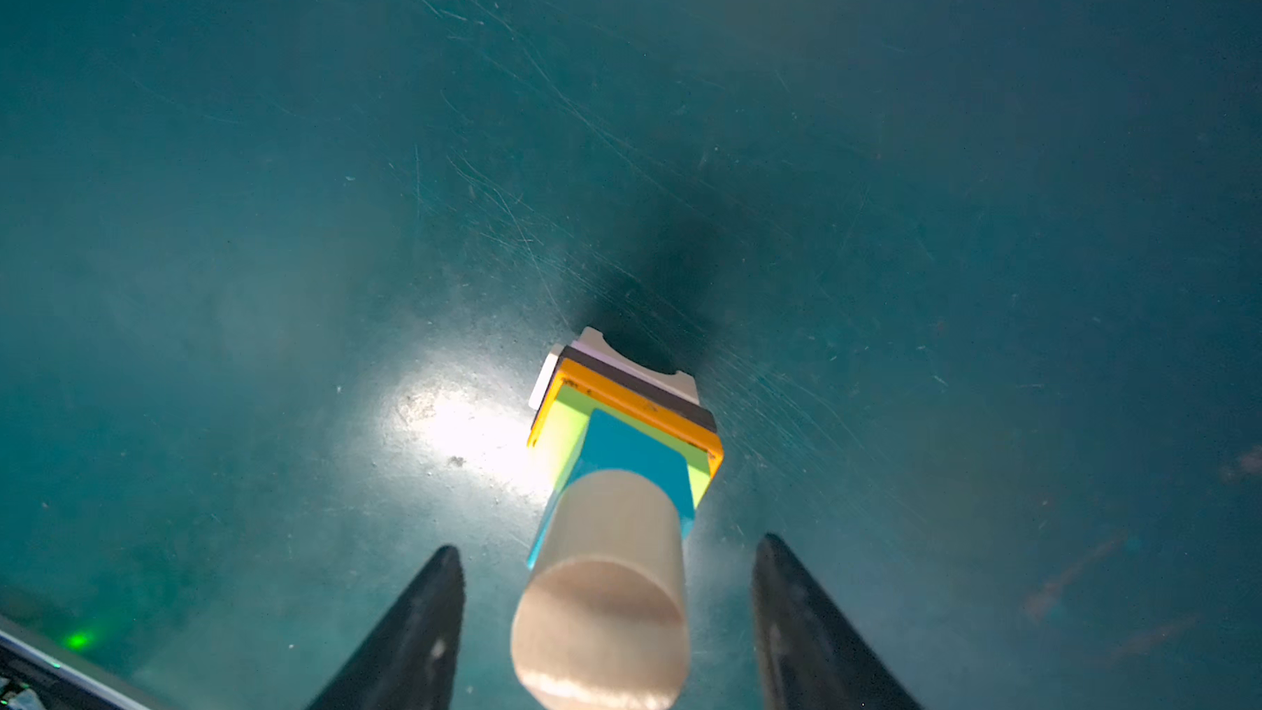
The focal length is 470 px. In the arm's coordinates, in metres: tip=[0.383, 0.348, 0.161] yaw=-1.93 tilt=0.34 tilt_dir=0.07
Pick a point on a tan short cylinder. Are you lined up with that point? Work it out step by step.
Tan short cylinder: at (602, 617)
Going straight down, the gripper lands at: (589, 567)
Error right in the image ≈ 0.005 m
Error up in the image ≈ 0.005 m (measured parallel to the ground, though from here the point appears below the landing spot)
Image right, in the arm's axes = (cos(yaw), sin(yaw)) = (cos(-1.93), sin(-1.93)) = (-0.352, -0.936)
Image up, in the arm's axes = (-sin(yaw), cos(yaw)) = (0.936, -0.352)
Move = error right × image right + error up × image up = 0.005 × (-0.352, -0.936) + 0.005 × (0.936, -0.352) = (0.003, -0.006) m
Goal = tip + move = (0.383, 0.348) + (0.003, -0.006) = (0.386, 0.342) m
Length of the move = √(0.003² + (-0.006)²) = 0.007 m
Lined up (within 0.02 m)? 0.007 < 0.02, so yes
